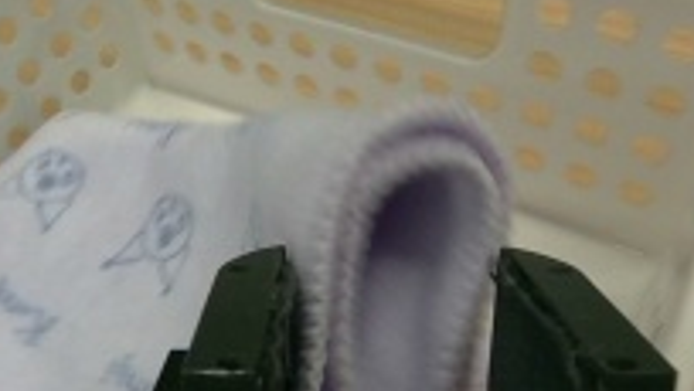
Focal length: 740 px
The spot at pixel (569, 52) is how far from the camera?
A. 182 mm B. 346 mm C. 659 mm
A.
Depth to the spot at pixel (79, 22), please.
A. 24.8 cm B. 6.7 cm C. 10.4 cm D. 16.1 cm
A.
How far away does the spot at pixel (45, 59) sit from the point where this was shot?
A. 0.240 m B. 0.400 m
A.
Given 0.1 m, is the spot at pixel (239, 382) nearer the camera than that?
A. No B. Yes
B.
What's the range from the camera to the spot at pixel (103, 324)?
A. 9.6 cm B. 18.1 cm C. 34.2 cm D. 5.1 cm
B.
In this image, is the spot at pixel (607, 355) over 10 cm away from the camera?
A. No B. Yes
A.
